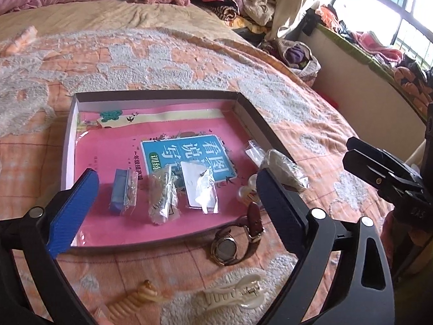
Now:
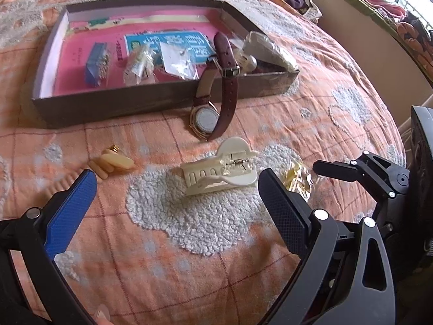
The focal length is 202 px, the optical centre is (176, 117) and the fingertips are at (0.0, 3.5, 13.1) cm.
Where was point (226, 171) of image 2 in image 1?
[241, 297]
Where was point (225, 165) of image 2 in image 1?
[241, 294]
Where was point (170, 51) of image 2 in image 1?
[191, 174]
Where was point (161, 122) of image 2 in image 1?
[186, 254]
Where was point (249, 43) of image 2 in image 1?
[267, 164]
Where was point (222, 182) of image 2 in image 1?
[237, 302]
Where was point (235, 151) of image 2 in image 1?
[249, 283]
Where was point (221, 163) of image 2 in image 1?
[237, 291]
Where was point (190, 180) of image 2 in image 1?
[210, 299]
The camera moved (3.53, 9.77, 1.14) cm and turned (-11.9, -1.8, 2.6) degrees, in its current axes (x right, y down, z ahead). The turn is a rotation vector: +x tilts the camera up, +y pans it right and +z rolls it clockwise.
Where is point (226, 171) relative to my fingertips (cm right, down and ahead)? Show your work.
Same point in image 1: (241, 297)
Lens distortion: too large to triangulate
Estimated depth ≈ 14.0 cm
Right of the camera ≈ 3.7 cm
Down from the camera ≈ 4.0 cm
From the fingertips = (right, down, depth) - fingertips = (3.7, 4.0, 14.0) - (0.0, 3.5, 13.1) = (3.7, 0.5, 0.9) cm
Would closing now pinch that exact spot? maybe
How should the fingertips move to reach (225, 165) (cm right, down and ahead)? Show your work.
Same point in image 1: (241, 294)
Lens distortion: too large to triangulate
Estimated depth ≈ 14.3 cm
Right of the camera ≈ 3.6 cm
Down from the camera ≈ 3.6 cm
From the fingertips = (right, down, depth) - fingertips = (3.6, 3.6, 14.3) - (0.0, 3.5, 13.1) = (3.6, 0.1, 1.2) cm
Would closing now pinch that exact spot? maybe
